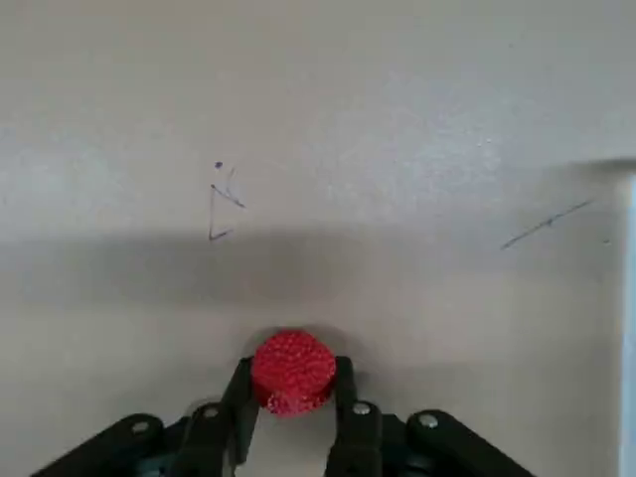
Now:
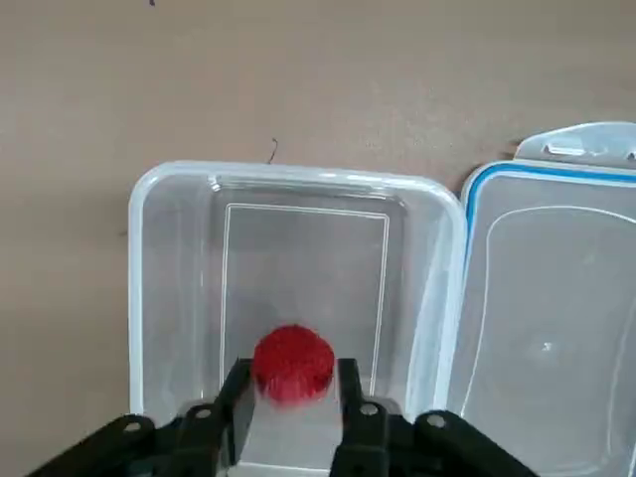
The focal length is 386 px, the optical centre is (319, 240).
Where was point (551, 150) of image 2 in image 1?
out of view
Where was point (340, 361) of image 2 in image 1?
on the gripper
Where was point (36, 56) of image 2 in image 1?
[386, 19]
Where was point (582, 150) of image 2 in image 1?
out of view
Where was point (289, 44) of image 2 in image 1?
out of view
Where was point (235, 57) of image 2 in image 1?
out of view
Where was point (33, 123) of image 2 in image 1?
[378, 108]
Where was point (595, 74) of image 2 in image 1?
out of view
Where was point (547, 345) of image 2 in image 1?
out of view
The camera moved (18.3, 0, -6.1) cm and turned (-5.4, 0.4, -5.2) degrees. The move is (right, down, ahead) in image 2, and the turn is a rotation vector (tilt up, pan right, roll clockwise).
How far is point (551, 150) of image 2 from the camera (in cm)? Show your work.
Same point in image 1: out of view, so can't triangulate
Estimated depth: about 19.8 cm
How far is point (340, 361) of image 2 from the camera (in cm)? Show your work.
Same point in image 1: it moves with the camera, so can't triangulate
Estimated depth: about 14.3 cm
